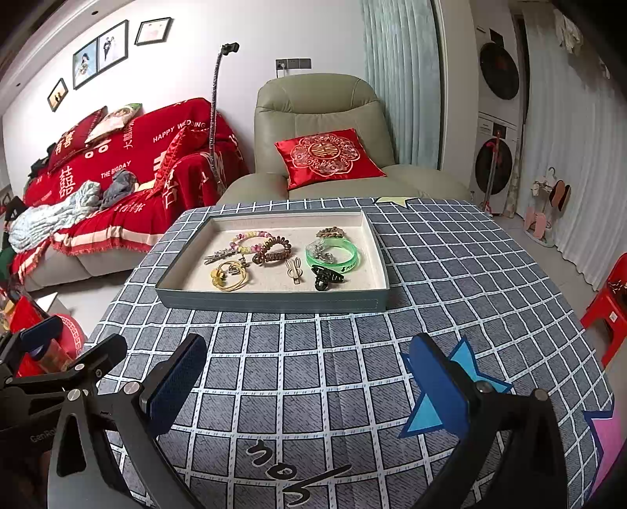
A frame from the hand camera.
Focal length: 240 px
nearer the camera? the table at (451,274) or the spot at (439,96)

table at (451,274)

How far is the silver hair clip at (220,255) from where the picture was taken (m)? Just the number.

0.361

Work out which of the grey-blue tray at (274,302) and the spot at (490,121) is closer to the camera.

grey-blue tray at (274,302)

